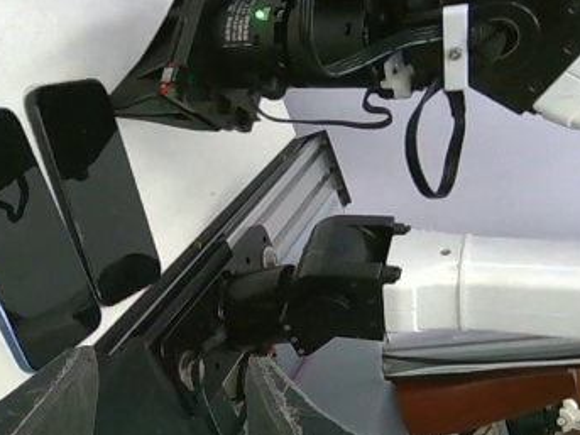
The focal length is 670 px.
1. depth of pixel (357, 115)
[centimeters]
Depth: 77.3 centimeters.
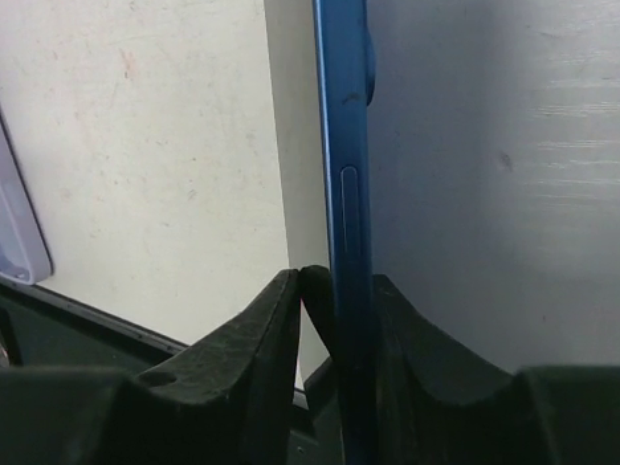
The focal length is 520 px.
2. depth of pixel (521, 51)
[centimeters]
Depth: 10.5 centimeters.
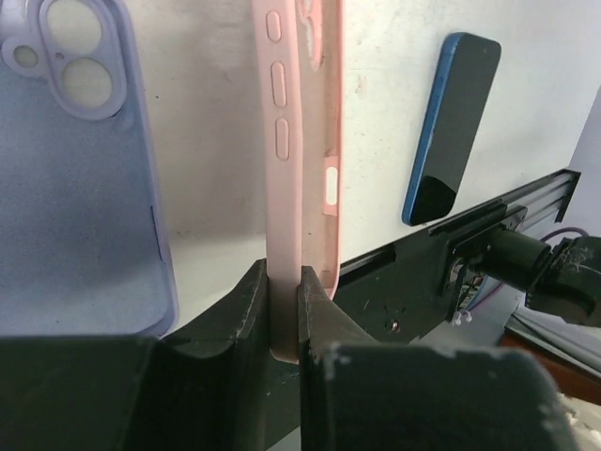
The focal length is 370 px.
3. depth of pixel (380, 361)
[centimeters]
Depth: 3.3 centimeters.
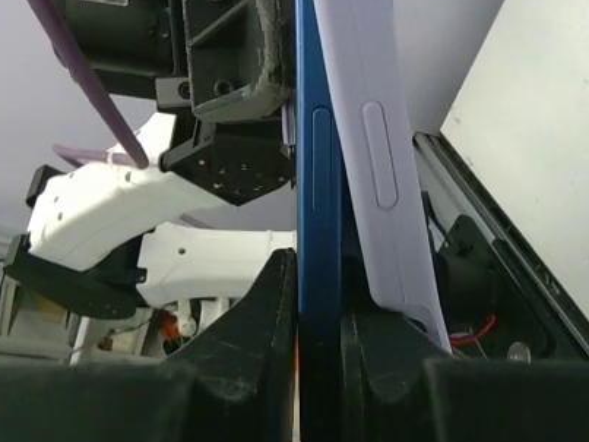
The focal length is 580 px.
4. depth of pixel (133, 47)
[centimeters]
Depth: 25.8 centimeters.
